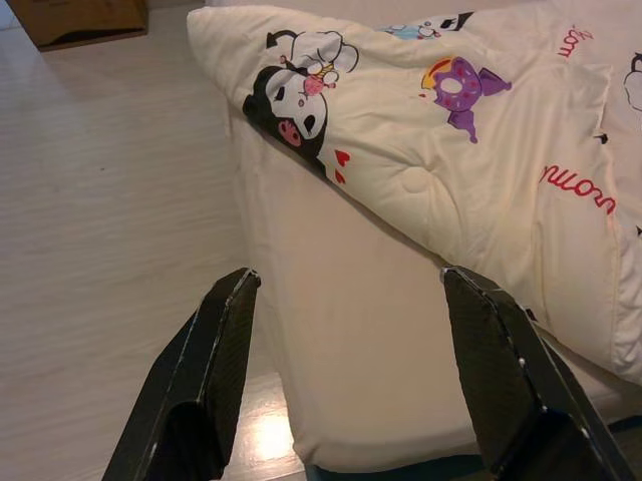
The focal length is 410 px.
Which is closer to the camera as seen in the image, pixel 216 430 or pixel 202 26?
pixel 216 430

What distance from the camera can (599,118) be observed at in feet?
1.713

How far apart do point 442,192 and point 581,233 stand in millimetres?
151

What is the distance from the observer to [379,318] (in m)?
0.512

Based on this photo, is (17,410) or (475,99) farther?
(17,410)

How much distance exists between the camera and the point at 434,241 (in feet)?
1.667

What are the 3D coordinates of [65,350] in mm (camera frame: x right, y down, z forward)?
(-575, 244, 909)

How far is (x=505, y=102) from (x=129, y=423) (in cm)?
58.9

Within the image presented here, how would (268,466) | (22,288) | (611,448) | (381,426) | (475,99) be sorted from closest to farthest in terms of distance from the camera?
1. (611,448)
2. (381,426)
3. (475,99)
4. (268,466)
5. (22,288)

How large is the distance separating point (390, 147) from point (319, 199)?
14.1 cm

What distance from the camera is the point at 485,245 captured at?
46.8 centimetres

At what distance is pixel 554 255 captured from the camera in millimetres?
429

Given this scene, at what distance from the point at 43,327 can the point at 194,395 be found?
1087mm

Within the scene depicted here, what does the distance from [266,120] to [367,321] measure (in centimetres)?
33.3

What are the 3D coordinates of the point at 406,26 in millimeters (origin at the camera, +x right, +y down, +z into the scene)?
(140, -370, 711)

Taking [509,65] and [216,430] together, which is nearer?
[216,430]

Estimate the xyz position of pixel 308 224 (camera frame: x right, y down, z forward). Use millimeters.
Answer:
(-24, -21, 586)

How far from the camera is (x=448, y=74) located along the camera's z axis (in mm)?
557

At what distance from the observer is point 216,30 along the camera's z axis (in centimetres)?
62.4

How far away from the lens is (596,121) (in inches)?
20.12

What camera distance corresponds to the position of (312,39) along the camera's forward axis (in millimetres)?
560

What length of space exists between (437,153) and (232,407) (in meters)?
0.469

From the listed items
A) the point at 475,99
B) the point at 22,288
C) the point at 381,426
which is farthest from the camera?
the point at 22,288
